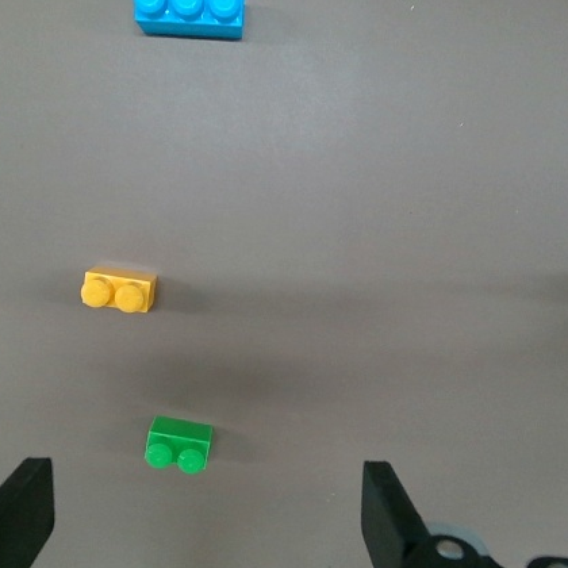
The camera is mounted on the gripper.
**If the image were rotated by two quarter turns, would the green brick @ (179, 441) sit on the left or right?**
Right

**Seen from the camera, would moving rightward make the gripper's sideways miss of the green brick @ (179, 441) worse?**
Yes

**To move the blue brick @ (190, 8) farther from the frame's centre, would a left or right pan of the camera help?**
Right

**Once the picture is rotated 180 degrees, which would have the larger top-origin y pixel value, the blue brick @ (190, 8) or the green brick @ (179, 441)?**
The blue brick

